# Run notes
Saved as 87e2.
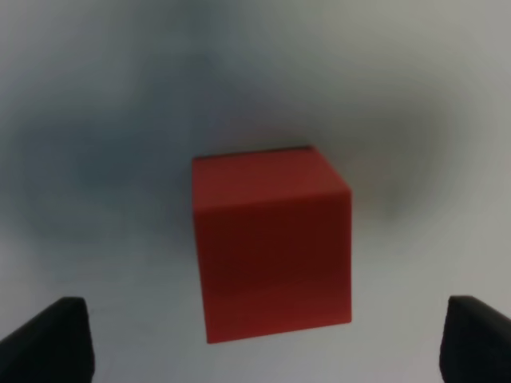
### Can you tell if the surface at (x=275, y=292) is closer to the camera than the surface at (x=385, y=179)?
yes

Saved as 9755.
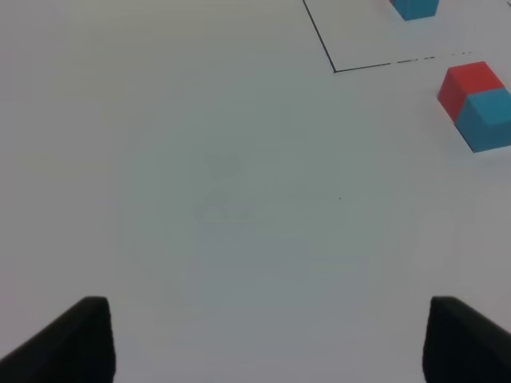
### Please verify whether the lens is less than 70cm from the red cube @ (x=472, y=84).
yes

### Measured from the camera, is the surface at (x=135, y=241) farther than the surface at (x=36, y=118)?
no

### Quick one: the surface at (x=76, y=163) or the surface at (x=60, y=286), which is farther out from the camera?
The surface at (x=76, y=163) is the farther one.

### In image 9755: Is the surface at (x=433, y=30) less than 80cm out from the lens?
yes

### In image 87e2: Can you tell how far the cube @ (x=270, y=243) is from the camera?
The cube @ (x=270, y=243) sits about 11.6cm away.

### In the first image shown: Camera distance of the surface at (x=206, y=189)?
Maybe 12.1cm.

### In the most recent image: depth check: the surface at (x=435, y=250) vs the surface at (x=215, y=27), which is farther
The surface at (x=215, y=27) is the farther one.

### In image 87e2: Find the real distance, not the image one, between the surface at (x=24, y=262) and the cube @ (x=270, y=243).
The distance is about 7.3cm.

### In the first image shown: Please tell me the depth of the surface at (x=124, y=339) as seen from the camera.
Roughly 15.1cm.

